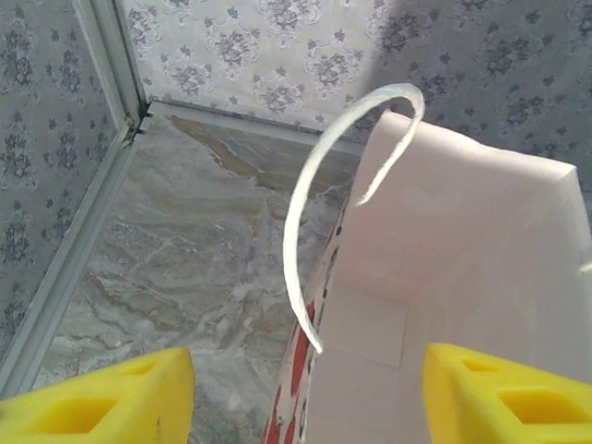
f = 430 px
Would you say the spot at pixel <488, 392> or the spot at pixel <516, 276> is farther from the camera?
The spot at pixel <516, 276>
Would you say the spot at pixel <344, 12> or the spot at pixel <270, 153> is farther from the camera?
The spot at pixel <270, 153>
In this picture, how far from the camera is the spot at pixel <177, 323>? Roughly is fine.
43 cm
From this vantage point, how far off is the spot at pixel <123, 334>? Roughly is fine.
42 cm
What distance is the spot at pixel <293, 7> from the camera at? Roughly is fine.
43 cm
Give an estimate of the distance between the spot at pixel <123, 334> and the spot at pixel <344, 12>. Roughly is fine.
39 cm
